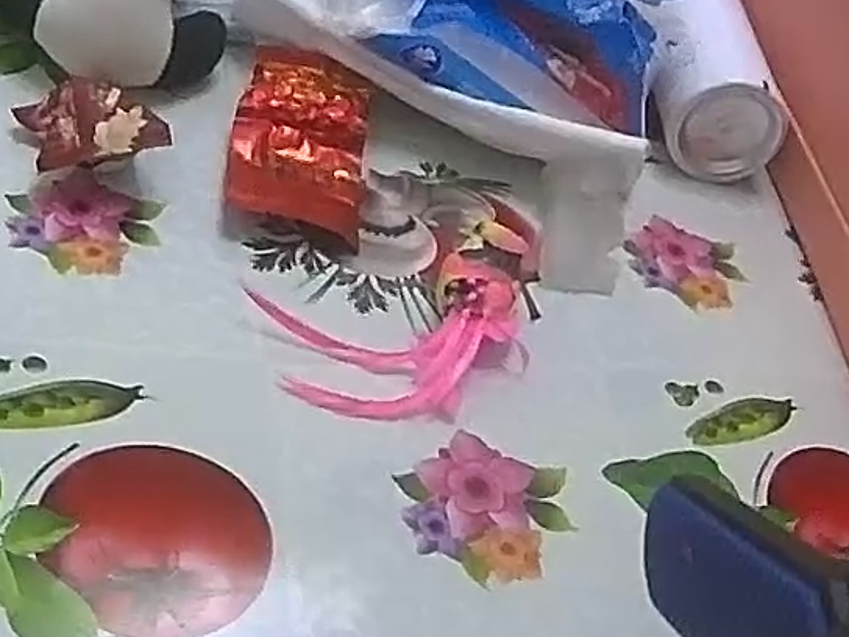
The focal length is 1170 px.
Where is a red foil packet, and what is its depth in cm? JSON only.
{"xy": [303, 110], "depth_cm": 48.2}
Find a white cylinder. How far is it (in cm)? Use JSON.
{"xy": [710, 96], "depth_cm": 50.7}
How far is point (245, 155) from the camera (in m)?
0.465
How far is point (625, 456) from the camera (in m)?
0.395
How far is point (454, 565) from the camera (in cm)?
35.1
